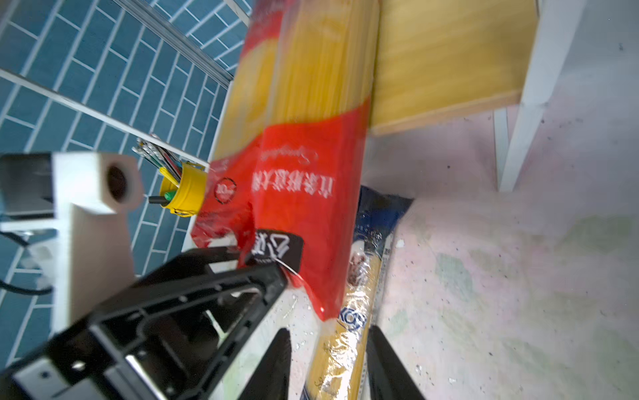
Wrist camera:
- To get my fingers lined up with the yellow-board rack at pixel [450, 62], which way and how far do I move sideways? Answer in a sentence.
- With respect to the gripper tips, the lateral displacement of the yellow-board rack at pixel [450, 62] is 8.2 centimeters right.
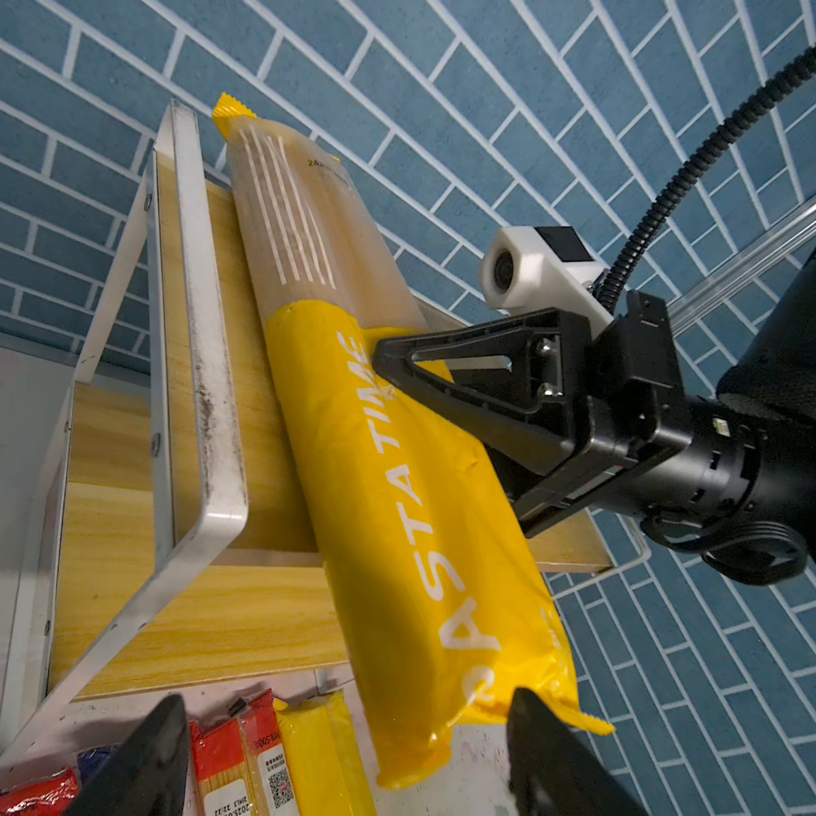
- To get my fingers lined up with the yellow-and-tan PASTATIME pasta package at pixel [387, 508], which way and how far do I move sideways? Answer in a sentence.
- With respect to the gripper tips, the lateral displacement of the yellow-and-tan PASTATIME pasta package at pixel [387, 508] is 1.1 centimeters right.
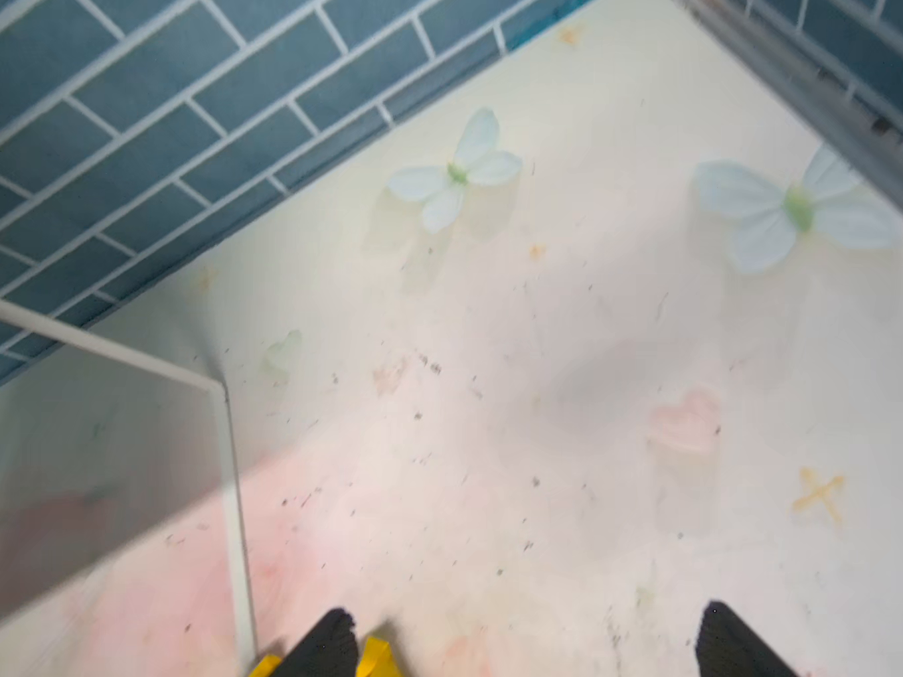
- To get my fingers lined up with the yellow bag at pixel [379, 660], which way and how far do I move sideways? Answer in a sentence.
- With respect to the gripper tips, the lateral displacement of the yellow bag at pixel [379, 660] is 7.1 centimeters left.
